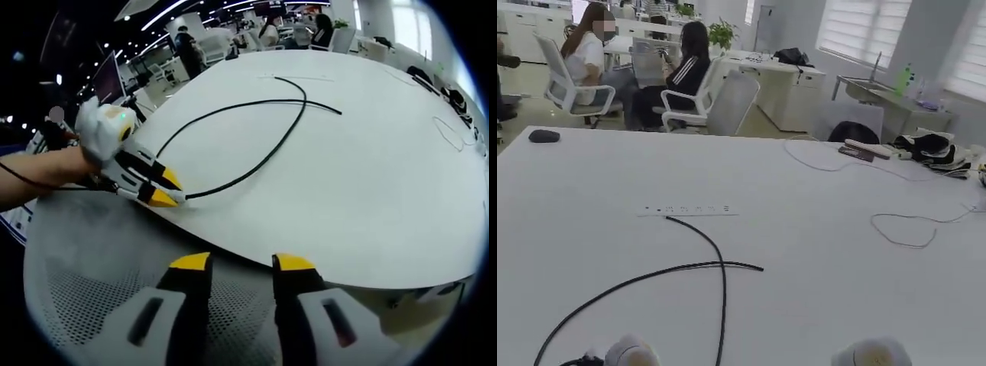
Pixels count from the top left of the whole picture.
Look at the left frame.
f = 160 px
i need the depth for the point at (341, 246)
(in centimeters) Approx. 16.9cm.
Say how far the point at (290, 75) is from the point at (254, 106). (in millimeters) Approx. 256mm.
